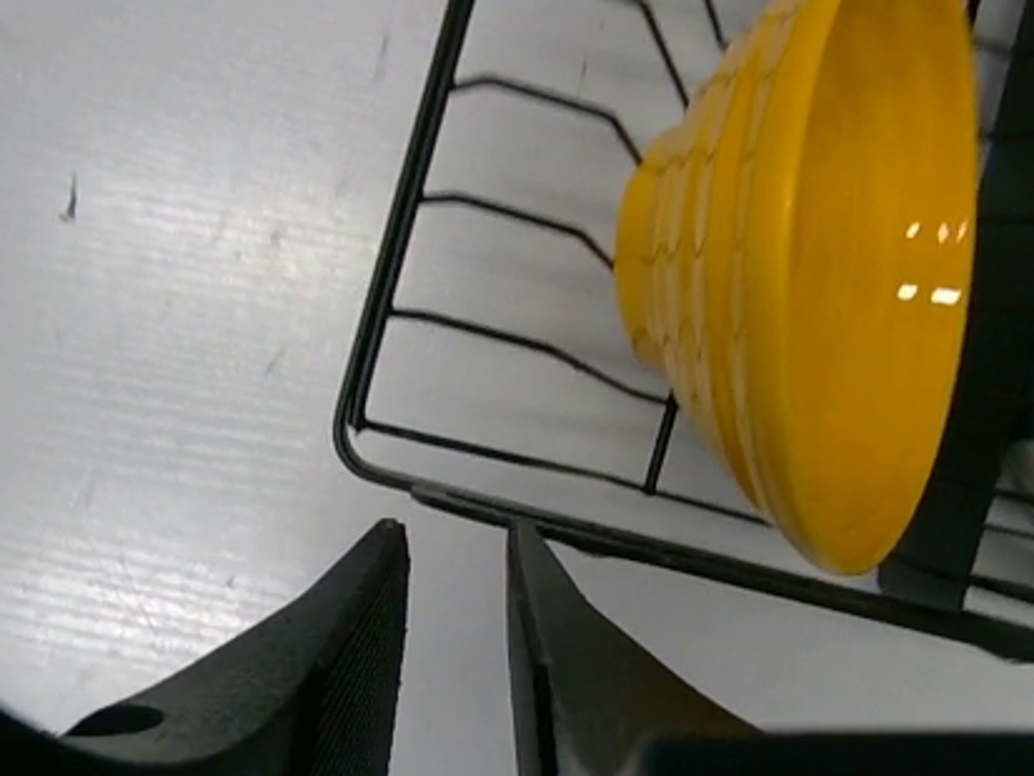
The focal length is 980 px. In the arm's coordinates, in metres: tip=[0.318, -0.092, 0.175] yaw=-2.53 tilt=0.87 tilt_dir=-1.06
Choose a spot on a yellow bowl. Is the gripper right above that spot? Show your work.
Yellow bowl: pixel (827, 299)
Going straight down, the gripper lands at: (411, 468)
Error right in the picture ≈ 0.085 m
Error up in the picture ≈ 0.045 m
Picture right, in the arm's axes = (cos(yaw), sin(yaw)) = (cos(-2.53), sin(-2.53)) = (-0.819, -0.574)
Picture up, in the arm's axes = (-sin(yaw), cos(yaw)) = (0.574, -0.819)
Move = error right × picture right + error up × picture up = 0.085 × (-0.819, -0.574) + 0.045 × (0.574, -0.819) = (-0.044, -0.086) m
Target = tip + move = (0.318, -0.092) + (-0.044, -0.086) = (0.274, -0.178) m
Length of the move = √((-0.044)² + (-0.086)²) = 0.097 m
Lined up (within 0.02 m)? 0.097 ≥ 0.02, so no
